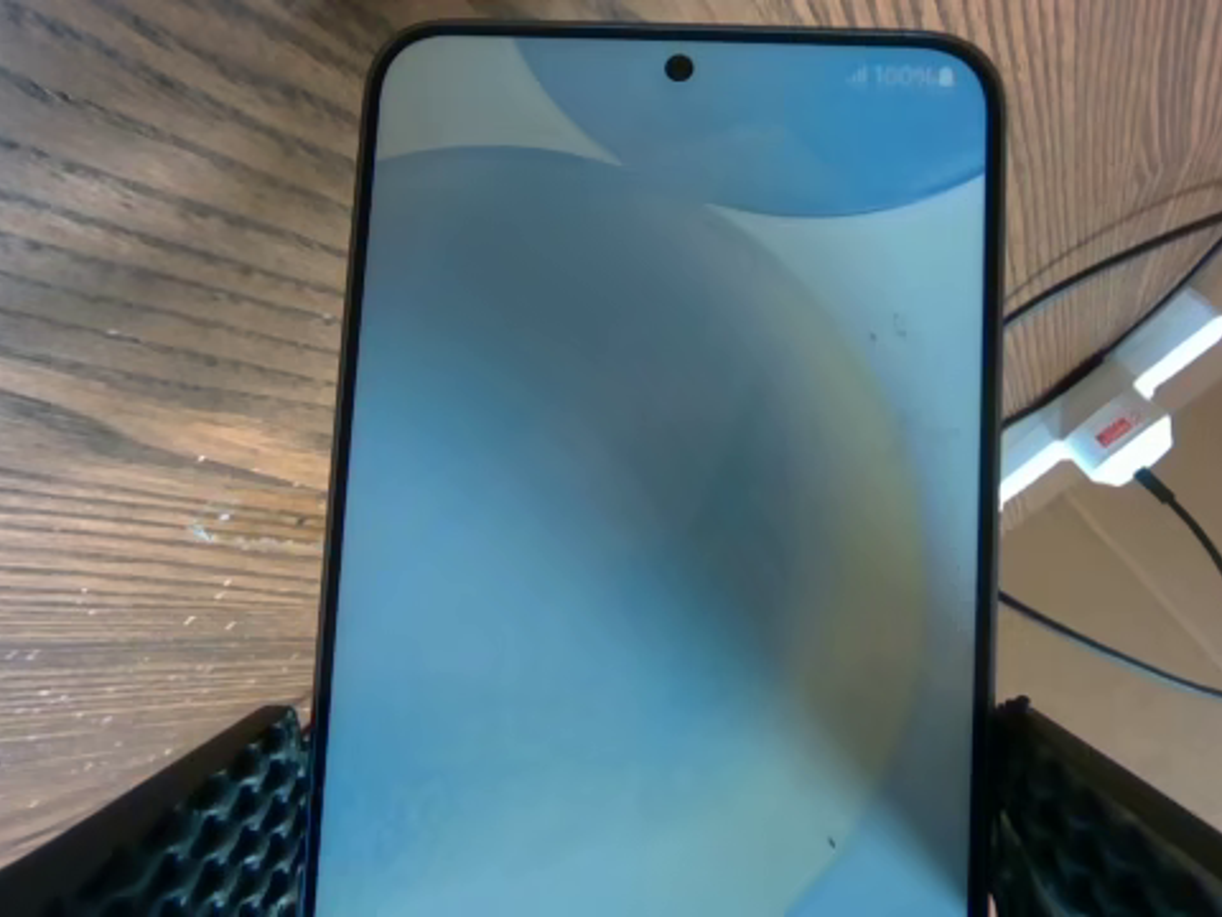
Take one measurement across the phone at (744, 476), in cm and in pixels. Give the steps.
True span ≈ 6.7 cm
Opposite edges: (335, 467), (996, 483)
Span in the image = √((996 − 335)² + (483 − 467)²) = 661 px
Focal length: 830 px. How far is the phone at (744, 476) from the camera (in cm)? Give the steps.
Distance from the camera = focal length × true span / span in the image = 830 × 6.7 / 661 = 8.4 cm
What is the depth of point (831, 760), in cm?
8.5
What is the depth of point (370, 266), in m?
0.084
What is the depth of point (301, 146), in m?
0.116
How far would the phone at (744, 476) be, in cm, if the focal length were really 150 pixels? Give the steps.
Distance from the camera = focal length × true span / span in the image = 150 × 6.7 / 661 = 1.5 cm
